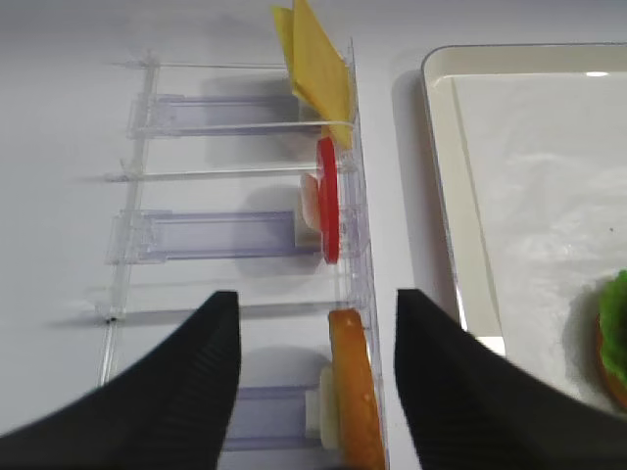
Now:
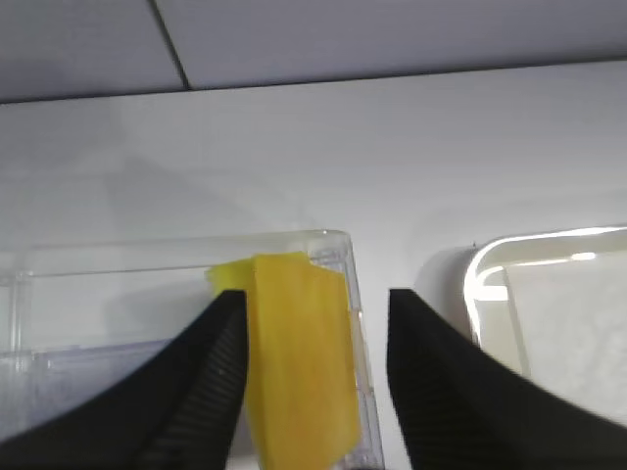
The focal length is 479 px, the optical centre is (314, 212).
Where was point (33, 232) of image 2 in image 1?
[163, 45]
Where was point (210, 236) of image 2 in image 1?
[266, 54]
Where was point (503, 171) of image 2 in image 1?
[455, 32]
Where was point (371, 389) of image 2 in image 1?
[359, 135]
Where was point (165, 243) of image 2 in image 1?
[239, 55]
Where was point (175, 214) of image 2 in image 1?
[246, 42]
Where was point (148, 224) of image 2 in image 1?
[230, 46]
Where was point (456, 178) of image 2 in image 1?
[424, 34]
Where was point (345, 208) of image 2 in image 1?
[351, 45]
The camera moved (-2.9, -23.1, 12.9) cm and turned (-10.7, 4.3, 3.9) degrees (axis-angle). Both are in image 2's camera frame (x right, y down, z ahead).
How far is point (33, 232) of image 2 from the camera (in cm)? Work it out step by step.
Match in image 1: (163, 45)
Lens distortion: small
Corrected for the turn = (163, 45) rotated by (10.7, -4.3, -3.9) degrees = (91, -57)
Shift in y = -57 - 232 = -289 px
Pixels from centre = -57 - 212 = -269 px
Depth = (focal length * move down - pixels from centre * move ahead) / shift = (479 * (-23.1) - (-269) * 12.9) / (-289) = (-11064.9 - (-3470.1)) / (-289) = -7594.8 / (-289) = 26.3 cm
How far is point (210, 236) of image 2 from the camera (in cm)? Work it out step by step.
Match in image 1: (266, 54)
Lens distortion: small
Corrected for the turn = (266, 54) rotated by (10.7, -4.3, -3.9) degrees = (209, -50)
Shift in y = -50 - 236 = -286 px
Pixels from centre = -50 - 212 = -262 px
Depth = (focal length * move down - pixels from centre * move ahead) / shift = (479 * (-23.1) - (-262) * 12.9) / (-286) = (-11064.9 - (-3379.8)) / (-286) = -7685.1 / (-286) = 26.9 cm
